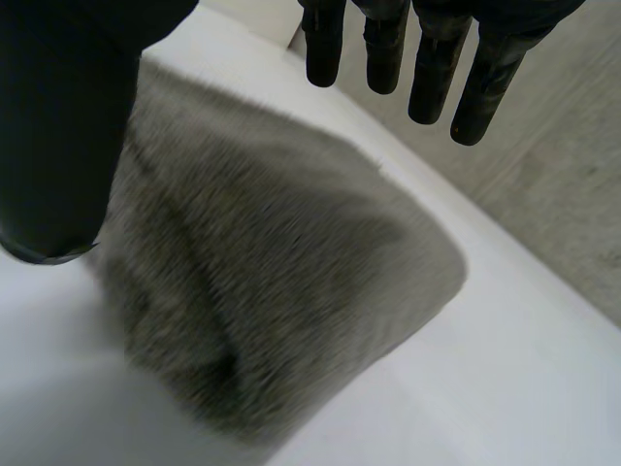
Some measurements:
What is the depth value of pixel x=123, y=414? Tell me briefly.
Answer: Looks like 0.131 m.
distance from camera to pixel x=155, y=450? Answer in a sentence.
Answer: Its depth is about 0.126 m.
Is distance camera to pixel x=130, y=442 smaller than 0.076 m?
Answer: no
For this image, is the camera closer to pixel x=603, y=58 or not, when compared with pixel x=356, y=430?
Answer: no
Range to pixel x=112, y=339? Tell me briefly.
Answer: Around 0.151 m.
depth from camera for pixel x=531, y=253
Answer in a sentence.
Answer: The camera is 0.634 m from pixel x=531, y=253.
